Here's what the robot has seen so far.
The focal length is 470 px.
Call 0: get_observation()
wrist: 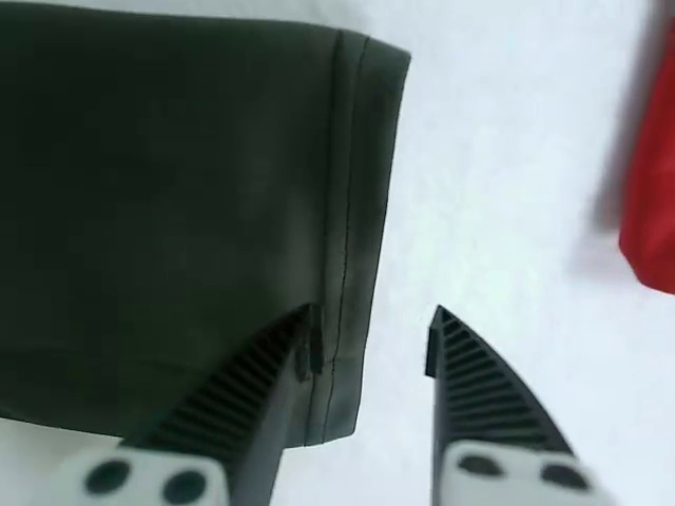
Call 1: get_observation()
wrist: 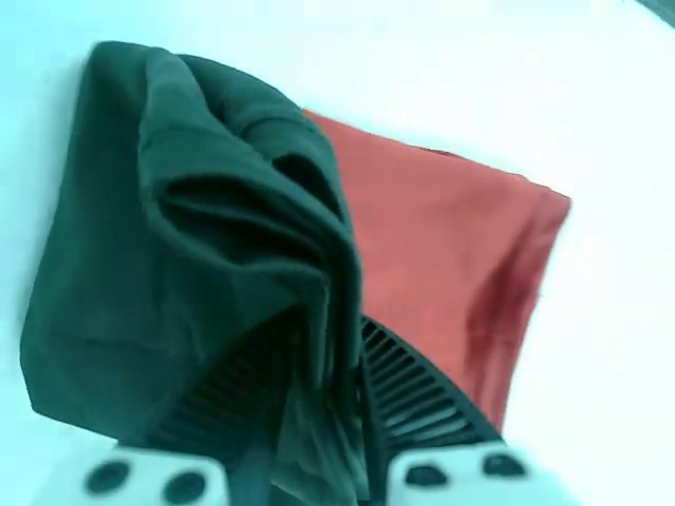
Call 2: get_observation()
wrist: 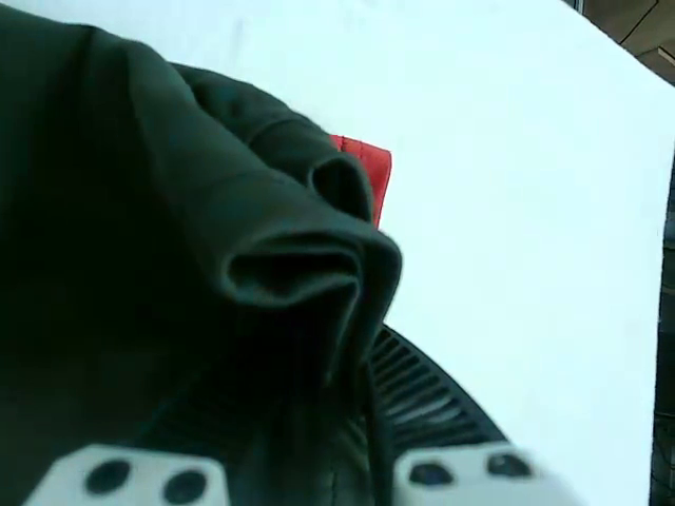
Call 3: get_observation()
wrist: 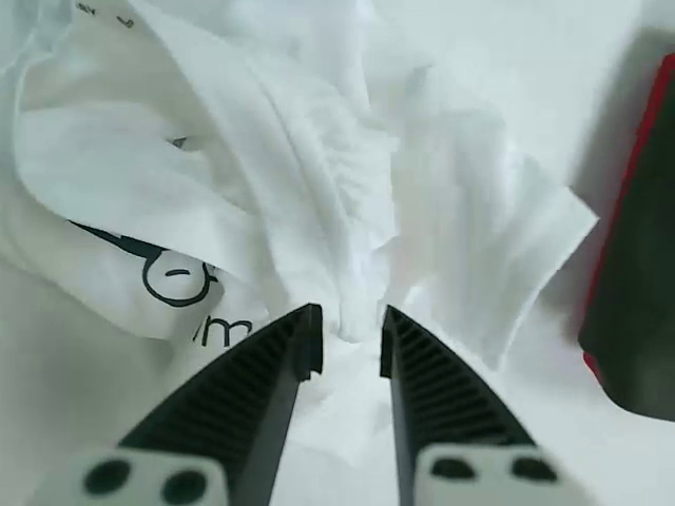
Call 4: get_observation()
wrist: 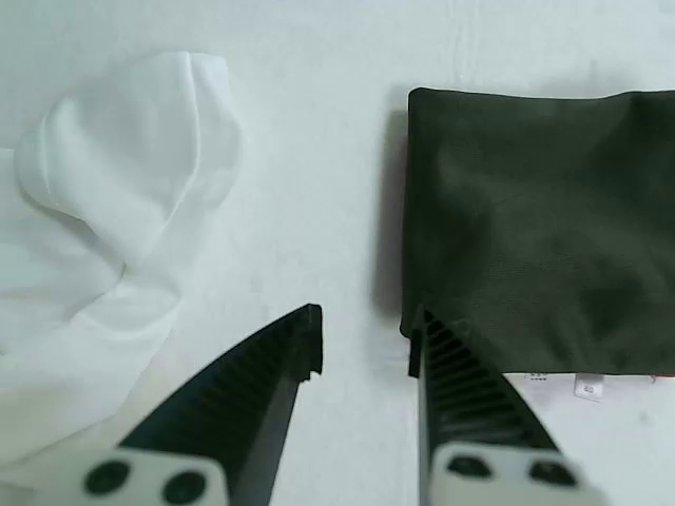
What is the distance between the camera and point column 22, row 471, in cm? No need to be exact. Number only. 27
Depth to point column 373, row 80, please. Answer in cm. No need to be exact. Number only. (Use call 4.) 28
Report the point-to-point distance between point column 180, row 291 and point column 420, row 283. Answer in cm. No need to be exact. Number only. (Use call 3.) 10
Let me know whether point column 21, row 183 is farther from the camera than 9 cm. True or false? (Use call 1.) True
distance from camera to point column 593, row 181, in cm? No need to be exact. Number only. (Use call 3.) 20
